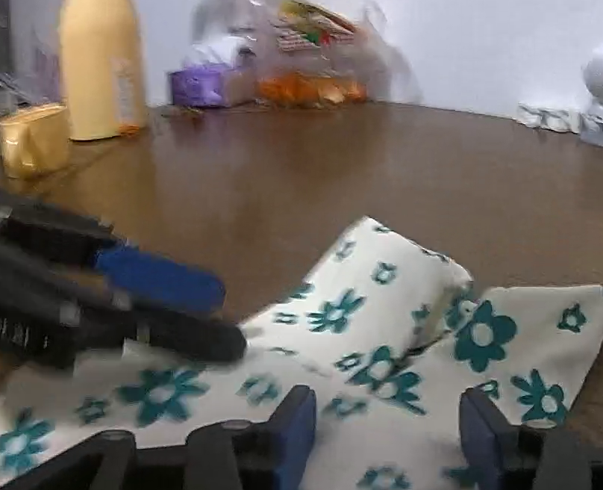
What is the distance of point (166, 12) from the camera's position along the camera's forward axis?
56.79 inches

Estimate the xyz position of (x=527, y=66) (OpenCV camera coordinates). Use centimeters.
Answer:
(32.9, -27.2, 76.0)

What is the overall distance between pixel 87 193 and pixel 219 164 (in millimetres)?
154

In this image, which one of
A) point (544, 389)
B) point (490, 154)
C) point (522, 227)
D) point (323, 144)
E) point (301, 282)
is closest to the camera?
point (544, 389)

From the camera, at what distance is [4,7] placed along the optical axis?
261.3 cm

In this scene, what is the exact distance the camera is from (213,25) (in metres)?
1.30

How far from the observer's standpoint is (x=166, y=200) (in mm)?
532

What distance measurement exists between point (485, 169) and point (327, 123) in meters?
0.30

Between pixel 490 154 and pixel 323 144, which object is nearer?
pixel 490 154

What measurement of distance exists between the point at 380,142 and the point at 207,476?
62.5cm

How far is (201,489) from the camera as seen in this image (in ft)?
0.25

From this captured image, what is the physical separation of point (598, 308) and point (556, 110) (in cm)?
55.4

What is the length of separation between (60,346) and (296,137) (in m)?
0.60

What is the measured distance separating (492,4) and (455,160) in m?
0.35

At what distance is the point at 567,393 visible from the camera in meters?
0.22

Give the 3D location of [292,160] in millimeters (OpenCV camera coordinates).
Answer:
(-11, -95, 625)

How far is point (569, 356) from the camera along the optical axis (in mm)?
229

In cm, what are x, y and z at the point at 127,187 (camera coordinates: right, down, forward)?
(-19.0, -6.3, 58.9)

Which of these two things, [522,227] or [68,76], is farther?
[68,76]

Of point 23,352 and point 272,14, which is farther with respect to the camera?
point 272,14

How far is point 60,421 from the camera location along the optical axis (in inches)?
7.31

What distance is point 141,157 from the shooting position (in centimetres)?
70.2

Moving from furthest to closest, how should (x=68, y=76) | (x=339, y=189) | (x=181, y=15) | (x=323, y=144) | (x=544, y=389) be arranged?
(x=181, y=15) > (x=68, y=76) > (x=323, y=144) > (x=339, y=189) > (x=544, y=389)
